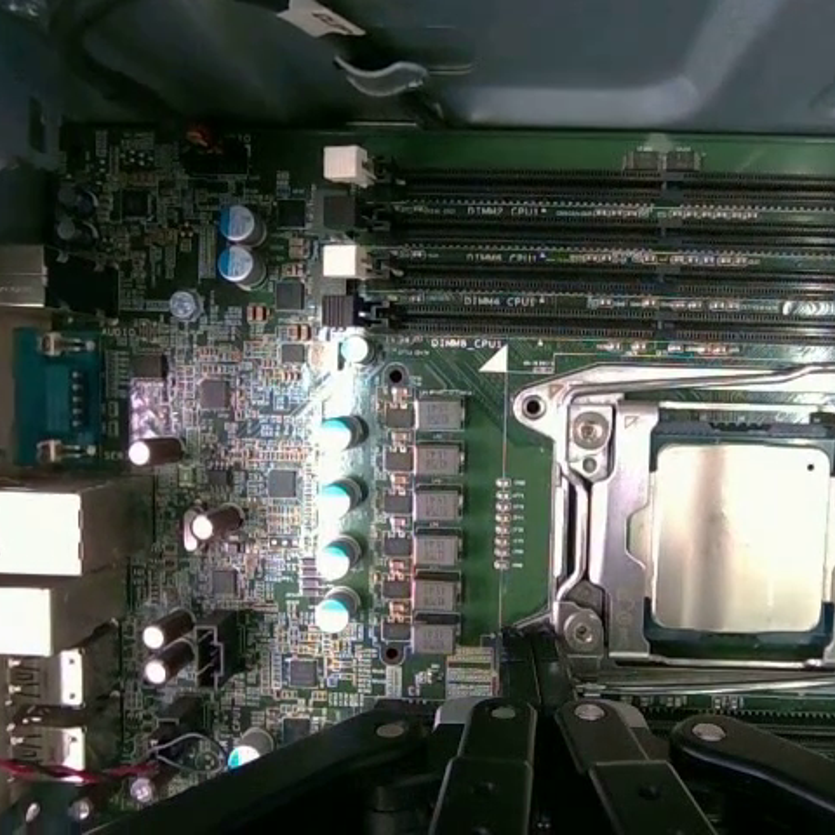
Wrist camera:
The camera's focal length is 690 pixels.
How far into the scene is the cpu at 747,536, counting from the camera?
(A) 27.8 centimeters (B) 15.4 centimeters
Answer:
B
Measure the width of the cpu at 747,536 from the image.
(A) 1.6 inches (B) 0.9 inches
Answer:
A
